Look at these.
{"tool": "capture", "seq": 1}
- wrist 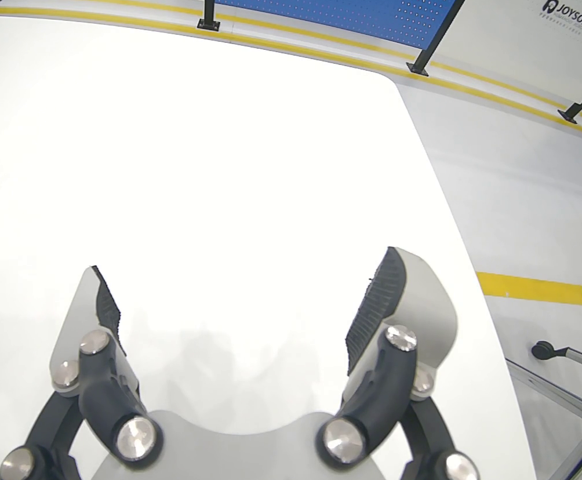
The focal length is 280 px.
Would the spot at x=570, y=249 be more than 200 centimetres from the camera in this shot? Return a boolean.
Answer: False
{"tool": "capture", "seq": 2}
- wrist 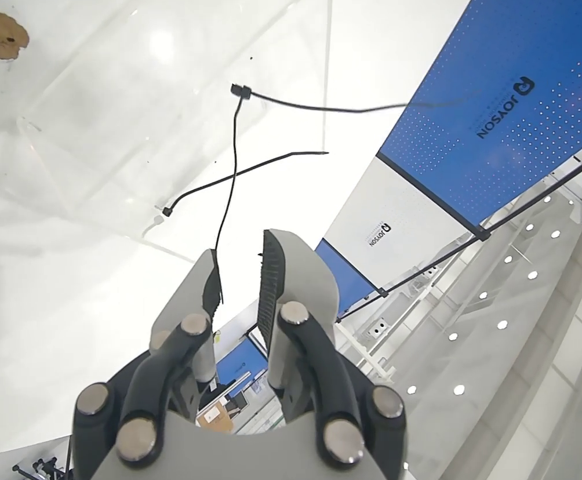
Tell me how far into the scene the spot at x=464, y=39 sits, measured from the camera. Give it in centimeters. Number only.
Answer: 129.5
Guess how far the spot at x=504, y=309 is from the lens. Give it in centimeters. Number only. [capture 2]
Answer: 463.3
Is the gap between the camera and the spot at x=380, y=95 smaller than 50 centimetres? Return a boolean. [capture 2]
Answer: True
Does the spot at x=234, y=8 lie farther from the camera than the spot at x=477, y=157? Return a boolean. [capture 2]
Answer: False
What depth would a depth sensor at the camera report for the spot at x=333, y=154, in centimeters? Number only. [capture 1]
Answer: 32.9
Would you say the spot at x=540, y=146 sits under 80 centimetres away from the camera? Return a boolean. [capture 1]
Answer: False
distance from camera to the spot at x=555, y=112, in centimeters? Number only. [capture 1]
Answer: 226.7
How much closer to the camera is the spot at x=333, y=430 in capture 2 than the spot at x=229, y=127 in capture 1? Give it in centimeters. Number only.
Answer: 25.9
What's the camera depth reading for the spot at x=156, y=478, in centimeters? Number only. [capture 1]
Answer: 5.4
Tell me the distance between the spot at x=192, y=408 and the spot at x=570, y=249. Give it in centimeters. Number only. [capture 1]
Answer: 176.0
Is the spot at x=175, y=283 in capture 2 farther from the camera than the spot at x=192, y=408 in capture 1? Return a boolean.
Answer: True
